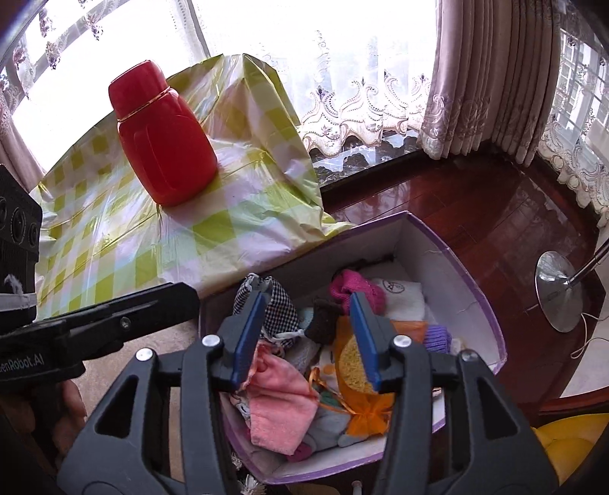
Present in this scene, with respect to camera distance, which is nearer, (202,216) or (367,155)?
(202,216)

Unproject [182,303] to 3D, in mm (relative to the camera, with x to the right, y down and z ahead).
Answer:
(-56, 29, 92)

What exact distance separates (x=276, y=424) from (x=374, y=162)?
118.5 cm

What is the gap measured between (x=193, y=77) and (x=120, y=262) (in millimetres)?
532

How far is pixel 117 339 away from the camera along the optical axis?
0.067 metres

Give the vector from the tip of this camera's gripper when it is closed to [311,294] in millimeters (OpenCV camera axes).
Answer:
(4, 47, 216)

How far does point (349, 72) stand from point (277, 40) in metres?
0.334

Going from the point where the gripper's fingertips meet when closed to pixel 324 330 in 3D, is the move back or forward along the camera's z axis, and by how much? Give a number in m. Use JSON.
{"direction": "forward", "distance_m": 0.105}

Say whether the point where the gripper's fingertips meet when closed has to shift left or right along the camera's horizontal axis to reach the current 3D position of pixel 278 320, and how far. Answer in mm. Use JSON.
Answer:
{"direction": "left", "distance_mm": 32}

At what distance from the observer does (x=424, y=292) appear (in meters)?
0.322

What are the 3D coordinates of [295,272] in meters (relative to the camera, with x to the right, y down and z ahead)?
(-0.016, 0.044, 0.304)

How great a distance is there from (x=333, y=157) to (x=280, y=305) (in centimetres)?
104.7

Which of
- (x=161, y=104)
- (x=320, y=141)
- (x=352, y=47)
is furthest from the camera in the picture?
(x=320, y=141)

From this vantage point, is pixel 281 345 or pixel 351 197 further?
pixel 351 197

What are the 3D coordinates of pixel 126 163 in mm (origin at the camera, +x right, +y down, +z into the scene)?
(-515, -211, 497)

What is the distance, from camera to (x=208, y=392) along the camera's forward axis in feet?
0.171

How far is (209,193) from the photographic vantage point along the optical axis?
1.109 feet

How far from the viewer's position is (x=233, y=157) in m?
0.382

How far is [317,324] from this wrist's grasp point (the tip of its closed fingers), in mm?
118

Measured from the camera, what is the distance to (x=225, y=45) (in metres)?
0.520

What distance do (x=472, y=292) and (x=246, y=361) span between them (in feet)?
0.877

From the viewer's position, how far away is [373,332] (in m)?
0.083

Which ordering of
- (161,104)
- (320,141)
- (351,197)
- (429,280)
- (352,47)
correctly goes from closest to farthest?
(161,104)
(429,280)
(352,47)
(320,141)
(351,197)

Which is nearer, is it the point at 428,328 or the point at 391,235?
the point at 428,328

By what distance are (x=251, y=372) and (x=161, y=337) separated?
0.352 ft

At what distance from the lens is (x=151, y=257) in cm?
28.3

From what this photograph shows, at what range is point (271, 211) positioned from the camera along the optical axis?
28.7cm
